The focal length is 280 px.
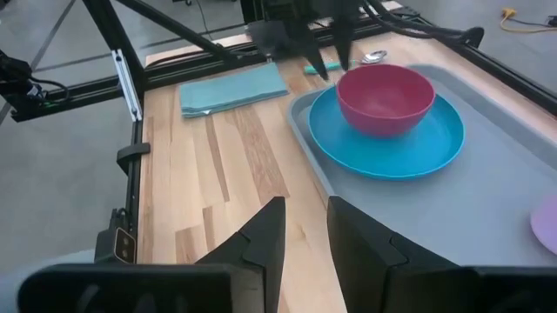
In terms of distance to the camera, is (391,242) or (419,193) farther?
(419,193)

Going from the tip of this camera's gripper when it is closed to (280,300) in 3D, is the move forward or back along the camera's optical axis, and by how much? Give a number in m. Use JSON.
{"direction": "forward", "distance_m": 0.230}

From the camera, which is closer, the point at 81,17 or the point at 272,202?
the point at 272,202

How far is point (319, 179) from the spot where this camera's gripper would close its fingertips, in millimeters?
322

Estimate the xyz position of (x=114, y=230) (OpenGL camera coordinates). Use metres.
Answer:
(-0.213, -0.093, -0.361)

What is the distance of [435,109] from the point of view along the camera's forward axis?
1.664 ft

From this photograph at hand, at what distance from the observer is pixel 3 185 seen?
1727mm

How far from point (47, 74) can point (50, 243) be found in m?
2.010

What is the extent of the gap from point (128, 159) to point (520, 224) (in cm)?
62.3

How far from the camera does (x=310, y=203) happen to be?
0.425m

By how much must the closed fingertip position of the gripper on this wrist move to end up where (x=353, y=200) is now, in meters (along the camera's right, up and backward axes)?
(0.098, -0.044, -0.309)

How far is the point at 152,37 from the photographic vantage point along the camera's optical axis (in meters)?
2.938

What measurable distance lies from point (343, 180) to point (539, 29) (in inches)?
122.40

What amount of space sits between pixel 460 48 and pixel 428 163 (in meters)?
0.388

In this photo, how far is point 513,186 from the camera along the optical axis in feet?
1.341

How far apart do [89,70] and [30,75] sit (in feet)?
7.921

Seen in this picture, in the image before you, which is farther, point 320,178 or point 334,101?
point 334,101

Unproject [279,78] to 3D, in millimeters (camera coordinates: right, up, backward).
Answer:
(-1, 181, -643)

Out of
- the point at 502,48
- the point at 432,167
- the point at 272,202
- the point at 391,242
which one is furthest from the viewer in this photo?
the point at 502,48

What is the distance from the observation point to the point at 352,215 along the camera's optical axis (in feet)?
0.284

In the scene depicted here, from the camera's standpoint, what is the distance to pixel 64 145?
1924mm

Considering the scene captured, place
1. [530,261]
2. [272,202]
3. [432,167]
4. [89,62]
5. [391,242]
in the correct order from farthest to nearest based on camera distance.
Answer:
[89,62]
[432,167]
[530,261]
[272,202]
[391,242]

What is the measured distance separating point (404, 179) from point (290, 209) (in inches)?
6.90

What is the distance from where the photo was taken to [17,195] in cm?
166.7

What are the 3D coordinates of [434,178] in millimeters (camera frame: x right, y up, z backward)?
(236, -31, -430)

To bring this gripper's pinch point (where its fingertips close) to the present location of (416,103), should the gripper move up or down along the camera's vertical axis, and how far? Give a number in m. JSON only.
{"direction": "up", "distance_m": 0.111}

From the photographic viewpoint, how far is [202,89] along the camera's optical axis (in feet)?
2.096
